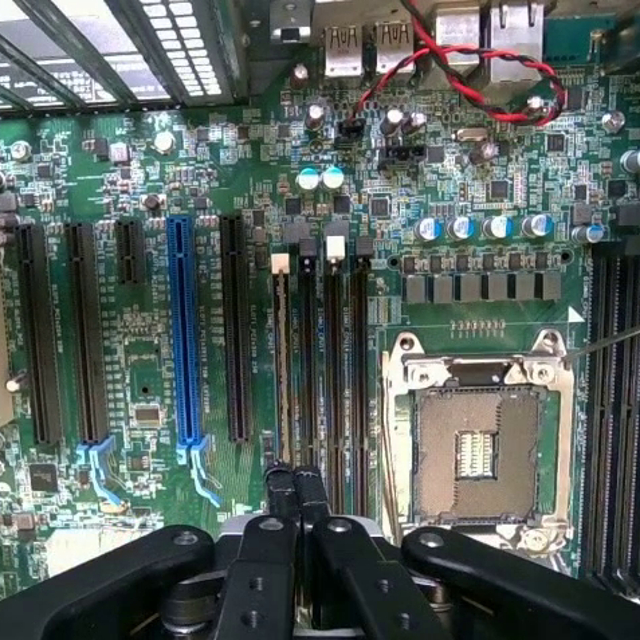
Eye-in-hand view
How far back from the lens is the empty processor socket near <476, 442>? Tell me briefly. The camera is 0.213 m from the empty processor socket near <476, 442>.
Tell me the width of the empty processor socket near <476, 442> in the real world. Tell me briefly. Somewhere near 0.047 m.
From this vantage point, how far off is the ram near <283, 368>? Tell me briefly. It's roughly 0.213 m from the lens.
